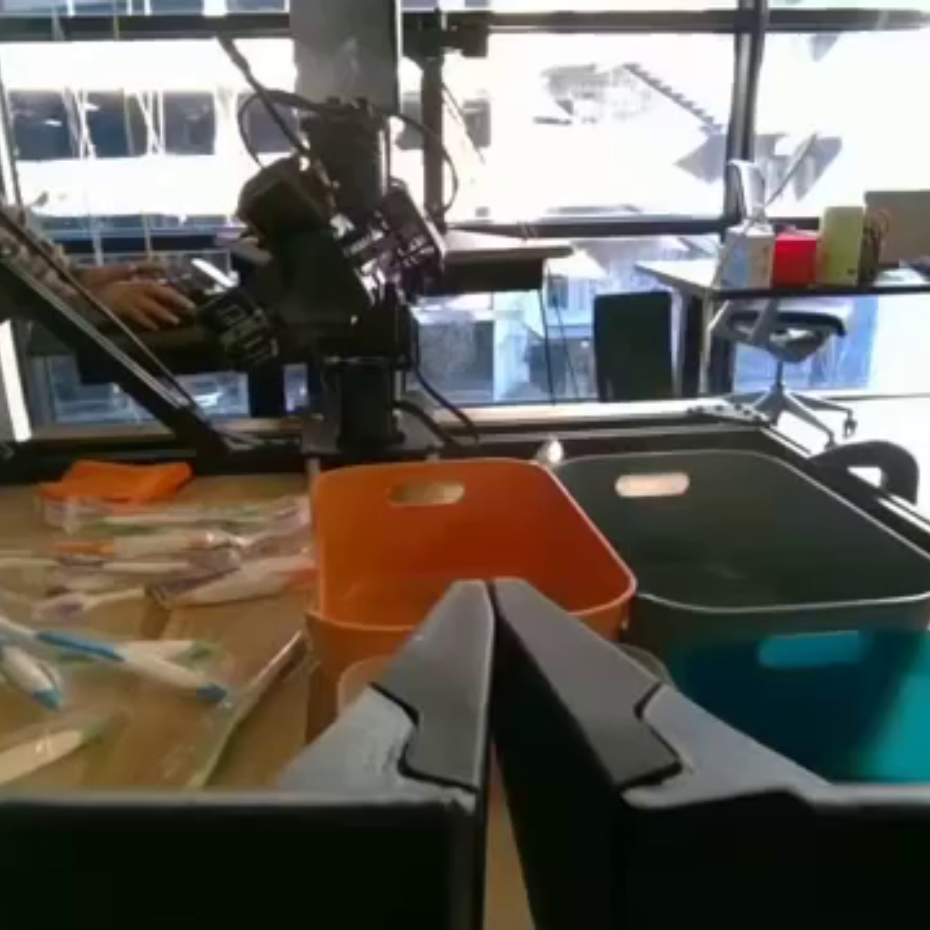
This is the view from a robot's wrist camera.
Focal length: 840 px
Question: What's the image-vertical offset of the teal bin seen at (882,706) from the gripper's line in the wrist camera?
A) down: 167 mm
B) up: 167 mm
Answer: A

Question: Sideways move to line up with the teal bin, please.
A) right: 188 mm
B) left: 188 mm
Answer: A

Question: Would the gripper still be short of the teal bin after advancing 400 mm in the direction it points?
A) No
B) Yes
Answer: A

